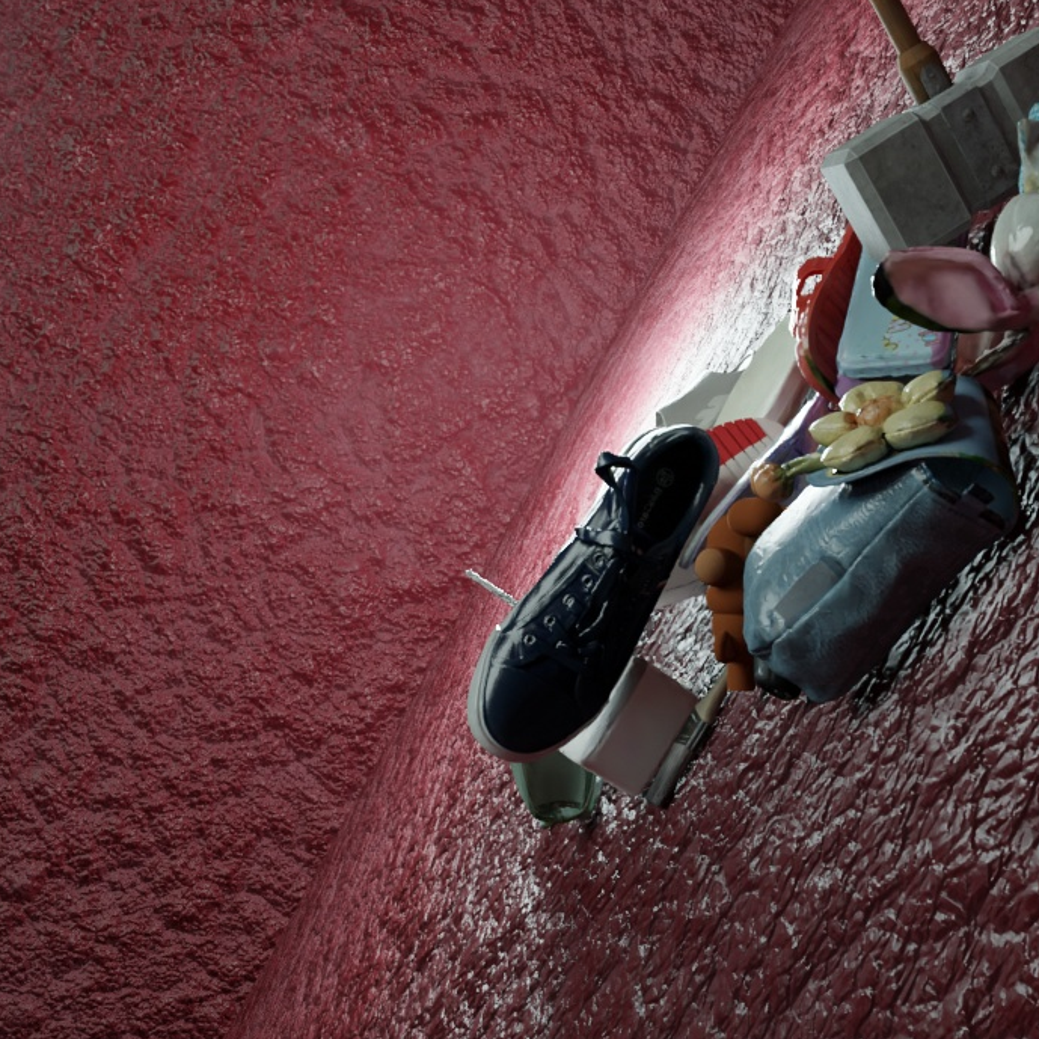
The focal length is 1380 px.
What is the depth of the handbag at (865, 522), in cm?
76.1
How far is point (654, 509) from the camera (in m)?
1.132
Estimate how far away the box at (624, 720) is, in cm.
109.4
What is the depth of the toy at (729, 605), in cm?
93.1
